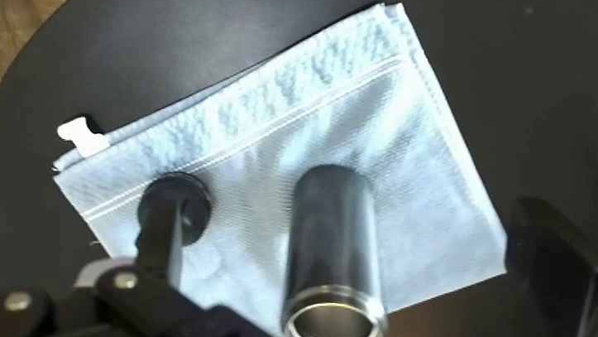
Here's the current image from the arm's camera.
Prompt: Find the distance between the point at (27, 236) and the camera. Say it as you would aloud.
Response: sixty-nine centimetres

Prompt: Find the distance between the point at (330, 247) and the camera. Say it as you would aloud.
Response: fifty-four centimetres

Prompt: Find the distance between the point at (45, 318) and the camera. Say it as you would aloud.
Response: ten centimetres

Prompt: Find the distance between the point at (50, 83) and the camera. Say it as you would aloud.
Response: sixty centimetres

